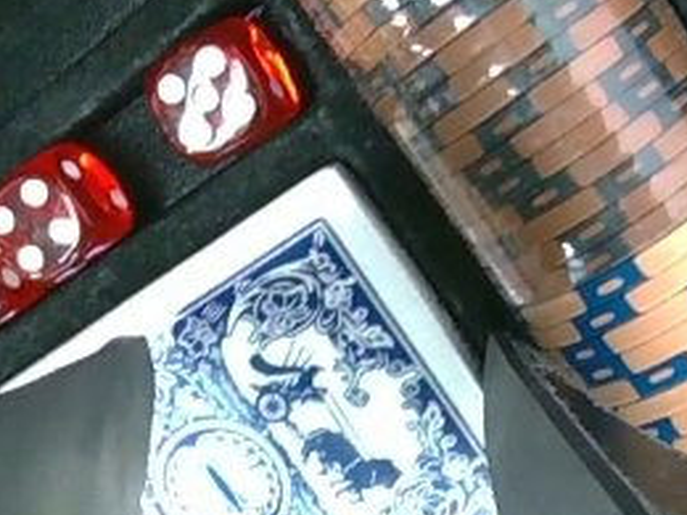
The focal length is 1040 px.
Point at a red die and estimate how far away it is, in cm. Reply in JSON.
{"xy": [223, 91], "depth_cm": 15.3}
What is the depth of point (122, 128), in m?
0.171
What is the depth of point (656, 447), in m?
0.100
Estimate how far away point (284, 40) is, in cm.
15.3
